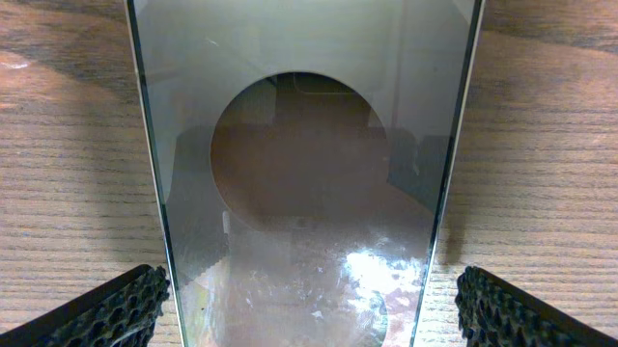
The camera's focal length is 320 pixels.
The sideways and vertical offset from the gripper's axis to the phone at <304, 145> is 0.1 centimetres to the left and 4.2 centimetres up.
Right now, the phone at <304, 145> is 4.3 centimetres from the gripper tips.
